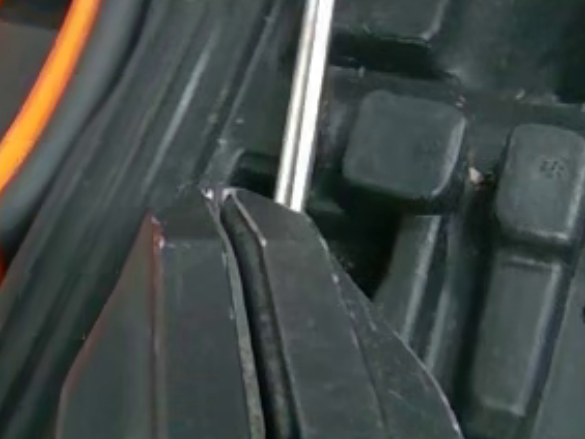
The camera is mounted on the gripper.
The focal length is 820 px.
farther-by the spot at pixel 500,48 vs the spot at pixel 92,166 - 1.4 inches.
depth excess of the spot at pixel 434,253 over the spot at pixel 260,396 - 2.4 inches.
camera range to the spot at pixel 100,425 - 2.4 inches.
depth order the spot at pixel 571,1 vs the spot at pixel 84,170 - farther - The spot at pixel 571,1.
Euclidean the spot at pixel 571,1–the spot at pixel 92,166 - 3.8 inches.
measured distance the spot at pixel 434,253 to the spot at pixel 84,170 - 2.1 inches.
